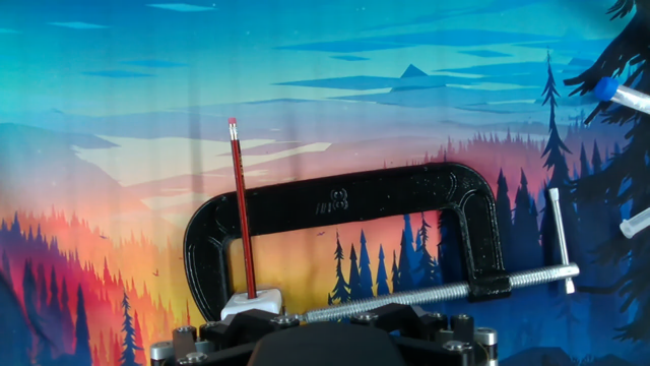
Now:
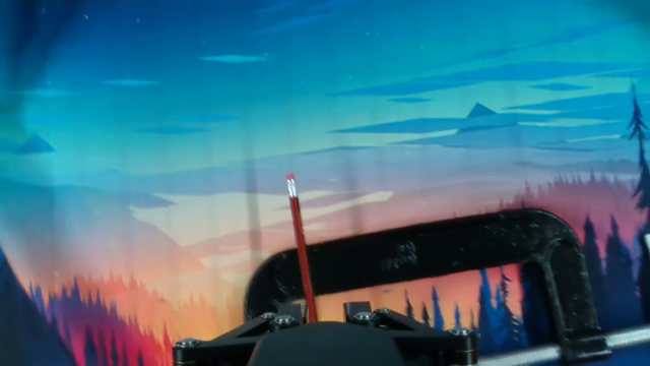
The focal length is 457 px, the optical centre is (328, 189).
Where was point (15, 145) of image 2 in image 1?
out of view
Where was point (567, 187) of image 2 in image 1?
[485, 144]
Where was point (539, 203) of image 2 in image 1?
[459, 158]
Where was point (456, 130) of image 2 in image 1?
[390, 89]
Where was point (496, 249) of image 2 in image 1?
[419, 198]
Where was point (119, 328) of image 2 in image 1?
[59, 263]
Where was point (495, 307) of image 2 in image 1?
[415, 250]
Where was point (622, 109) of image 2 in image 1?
[538, 76]
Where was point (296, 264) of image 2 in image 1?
[235, 207]
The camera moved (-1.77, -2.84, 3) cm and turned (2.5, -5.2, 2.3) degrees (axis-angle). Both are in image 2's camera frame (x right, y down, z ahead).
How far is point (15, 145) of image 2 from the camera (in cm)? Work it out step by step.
In image 1: out of view, so can't triangulate
Estimated depth ~ 43.9 cm
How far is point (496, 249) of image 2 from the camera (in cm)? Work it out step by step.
In image 1: (419, 198)
Lens distortion: small
With the camera's turn undone = (419, 198) rotated by (-2.5, 5.2, -2.3) degrees = (464, 214)
Parallax in y = 214 - 249 = -35 px
Pixels from centre = 214 - 189 = 25 px
Depth = (focal length * move down - pixels from centre * move ahead) / parallax = (457 * (-2.84) - 25 * 3) / (-35) = (-1297.88 - 75) / (-35) = -1372.88 / (-35) = 39.2 cm
